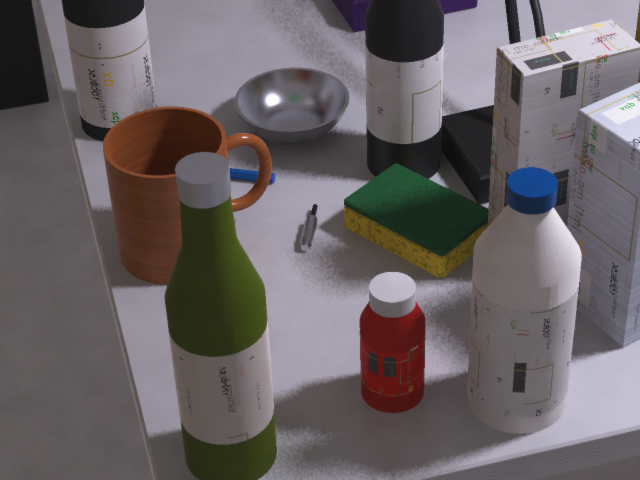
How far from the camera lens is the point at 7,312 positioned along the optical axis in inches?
83.97

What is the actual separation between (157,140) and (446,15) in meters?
0.385

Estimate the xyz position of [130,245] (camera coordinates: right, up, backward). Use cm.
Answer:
(-13.9, -0.4, -109.0)

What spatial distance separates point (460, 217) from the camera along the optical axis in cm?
110.7

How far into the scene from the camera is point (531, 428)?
0.971 meters

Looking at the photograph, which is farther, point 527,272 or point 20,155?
point 20,155

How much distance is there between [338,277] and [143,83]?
25.6 cm

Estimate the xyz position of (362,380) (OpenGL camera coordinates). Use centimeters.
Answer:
(2.8, -9.4, -99.2)

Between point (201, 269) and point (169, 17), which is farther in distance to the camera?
point (169, 17)

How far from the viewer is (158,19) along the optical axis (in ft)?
4.589

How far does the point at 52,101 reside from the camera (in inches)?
100.56

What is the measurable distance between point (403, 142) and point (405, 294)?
9.63 inches

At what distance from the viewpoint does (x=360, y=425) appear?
3.227 ft

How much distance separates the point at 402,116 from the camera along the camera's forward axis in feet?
3.758

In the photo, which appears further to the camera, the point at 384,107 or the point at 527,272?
the point at 384,107

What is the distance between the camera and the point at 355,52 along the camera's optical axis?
134.3cm

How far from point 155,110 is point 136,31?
11.7 cm
